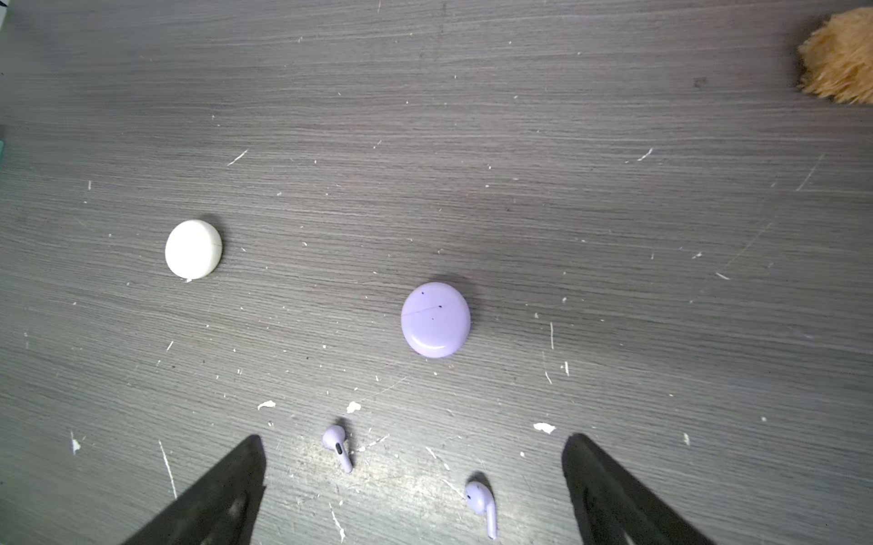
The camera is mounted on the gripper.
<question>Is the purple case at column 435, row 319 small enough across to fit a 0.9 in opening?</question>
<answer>No.</answer>
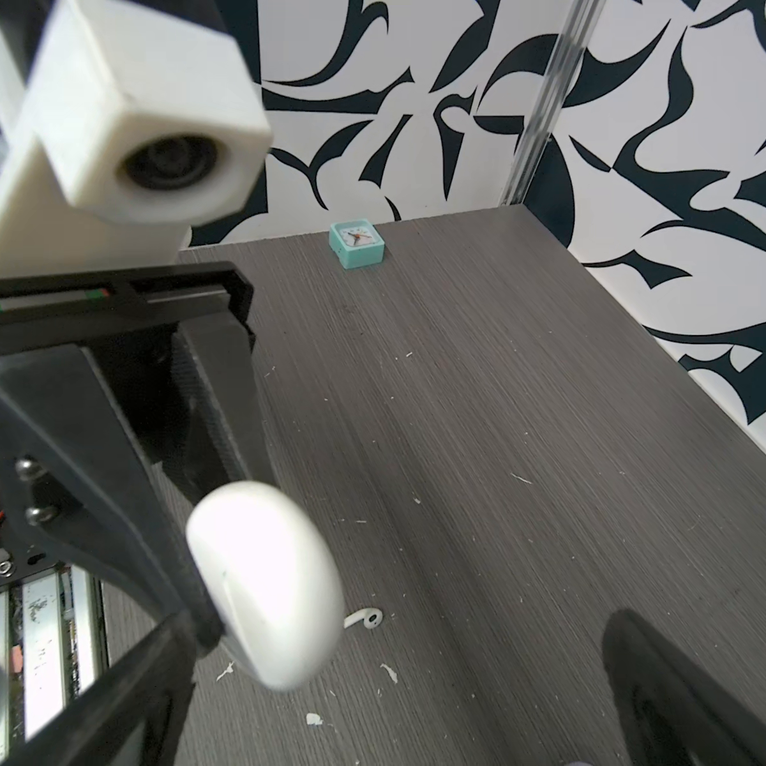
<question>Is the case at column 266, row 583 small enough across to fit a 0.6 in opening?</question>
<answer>No.</answer>
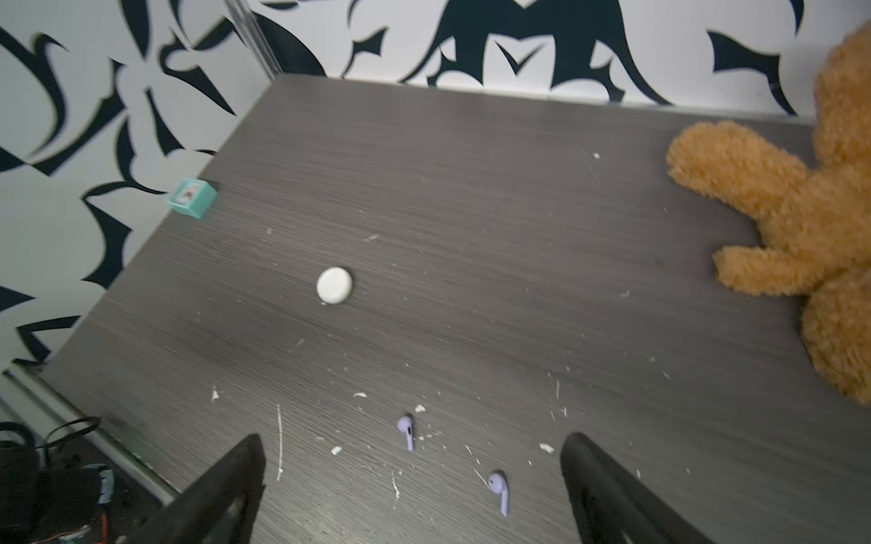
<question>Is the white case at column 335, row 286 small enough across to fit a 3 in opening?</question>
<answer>Yes.</answer>
